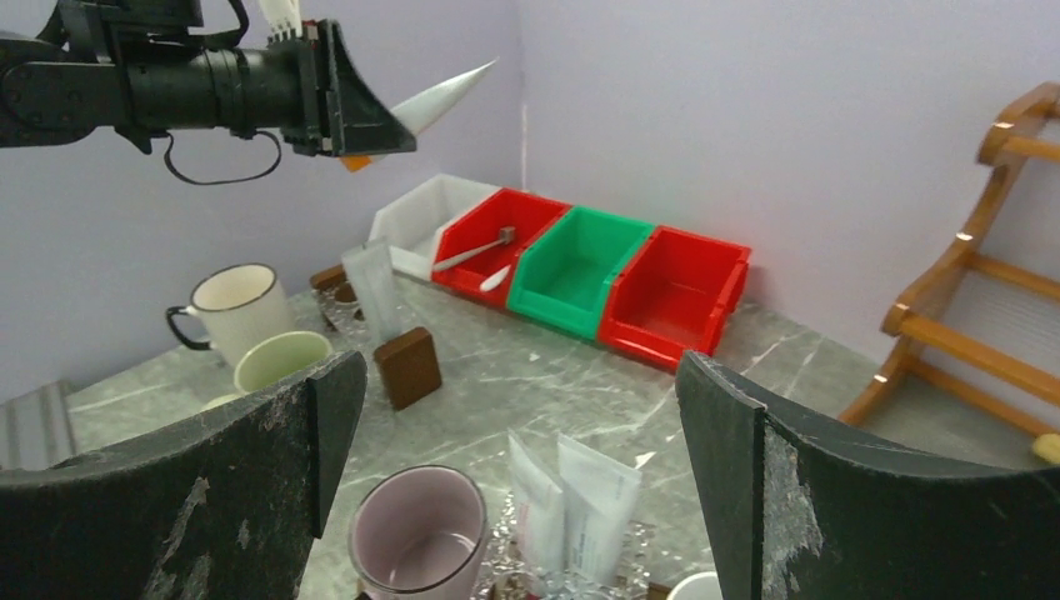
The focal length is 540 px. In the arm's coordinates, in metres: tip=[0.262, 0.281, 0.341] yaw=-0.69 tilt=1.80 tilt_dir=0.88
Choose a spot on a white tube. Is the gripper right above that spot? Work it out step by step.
White tube: at (601, 481)
Spot straight below the gripper: below the picture
Error right in the picture ≈ 0.033 m
Error up in the picture ≈ 0.066 m
Picture right, in the arm's axes = (cos(yaw), sin(yaw)) = (cos(-0.69), sin(-0.69)) = (0.771, -0.637)
Picture up, in the arm's axes = (-sin(yaw), cos(yaw)) = (0.637, 0.771)
Move = error right × picture right + error up × picture up = 0.033 × (0.771, -0.637) + 0.066 × (0.637, 0.771) = (0.067, 0.030) m
Target = tip + move = (0.262, 0.281) + (0.067, 0.030) = (0.329, 0.311) m
Length of the move = √(0.067² + 0.030²) = 0.073 m
Lined up (within 0.02 m)? 0.073 ≥ 0.02, so no
